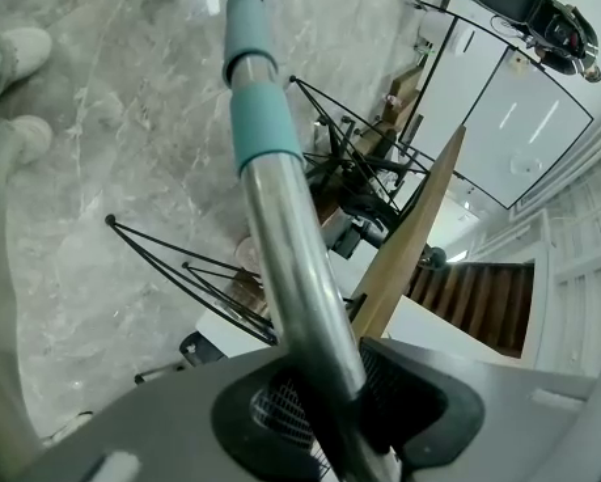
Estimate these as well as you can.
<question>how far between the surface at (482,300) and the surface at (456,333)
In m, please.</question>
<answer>1.30</answer>
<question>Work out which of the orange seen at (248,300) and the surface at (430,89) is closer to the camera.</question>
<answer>no orange in view</answer>
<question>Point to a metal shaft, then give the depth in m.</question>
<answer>(297,292), 0.09 metres</answer>
